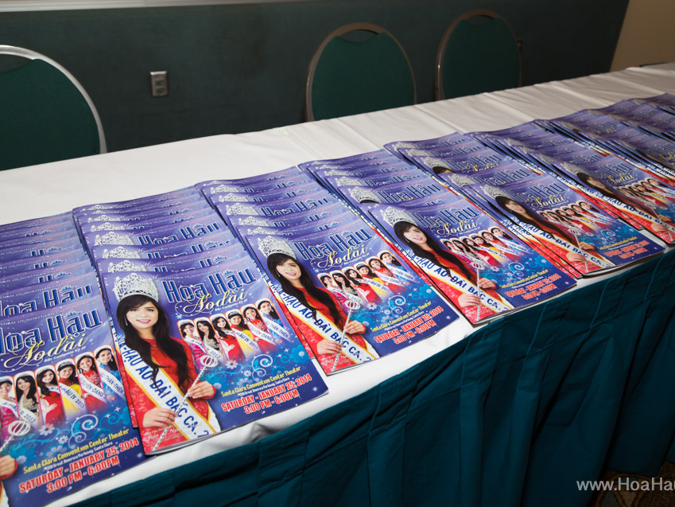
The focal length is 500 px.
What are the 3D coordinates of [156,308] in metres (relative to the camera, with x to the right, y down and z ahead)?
(-0.21, 0.06, 0.58)

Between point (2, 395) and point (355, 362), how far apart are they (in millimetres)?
342

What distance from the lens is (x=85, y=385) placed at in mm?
494

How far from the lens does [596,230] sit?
29.8 inches

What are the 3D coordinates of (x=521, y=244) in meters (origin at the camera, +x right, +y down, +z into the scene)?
(0.27, -0.01, 0.72)

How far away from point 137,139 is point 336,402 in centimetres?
172

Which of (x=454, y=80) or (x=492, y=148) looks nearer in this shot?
(x=492, y=148)

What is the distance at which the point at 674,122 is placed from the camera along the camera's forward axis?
1.18m

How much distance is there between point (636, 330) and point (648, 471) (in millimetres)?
430

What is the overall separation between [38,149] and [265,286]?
881mm

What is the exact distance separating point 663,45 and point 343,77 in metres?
2.72

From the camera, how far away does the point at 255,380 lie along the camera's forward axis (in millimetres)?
510

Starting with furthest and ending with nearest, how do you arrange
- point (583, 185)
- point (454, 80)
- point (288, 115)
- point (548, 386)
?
point (288, 115) → point (454, 80) → point (583, 185) → point (548, 386)

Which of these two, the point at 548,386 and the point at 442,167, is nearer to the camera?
the point at 548,386

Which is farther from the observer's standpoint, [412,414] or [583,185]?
[583,185]

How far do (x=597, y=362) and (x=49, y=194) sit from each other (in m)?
0.92

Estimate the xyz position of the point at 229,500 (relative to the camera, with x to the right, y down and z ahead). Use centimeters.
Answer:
(-11, 24, 50)

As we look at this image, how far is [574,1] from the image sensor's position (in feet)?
8.78

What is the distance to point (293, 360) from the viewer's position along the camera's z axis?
21.0 inches

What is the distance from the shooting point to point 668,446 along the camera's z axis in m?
1.00

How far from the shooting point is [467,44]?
1.65 m

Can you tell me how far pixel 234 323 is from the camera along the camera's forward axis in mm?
569

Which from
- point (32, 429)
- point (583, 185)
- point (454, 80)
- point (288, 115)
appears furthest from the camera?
point (288, 115)
